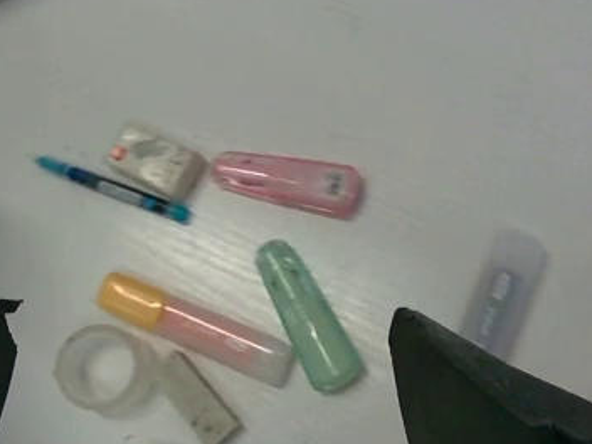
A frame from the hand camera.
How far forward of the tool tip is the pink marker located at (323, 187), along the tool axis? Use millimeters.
166 millimeters.
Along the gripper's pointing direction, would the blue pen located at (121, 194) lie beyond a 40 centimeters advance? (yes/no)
No.
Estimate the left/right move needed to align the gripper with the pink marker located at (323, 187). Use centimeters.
Right 5.7 centimeters.
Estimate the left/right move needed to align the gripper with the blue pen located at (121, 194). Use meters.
Left 0.057 meters.
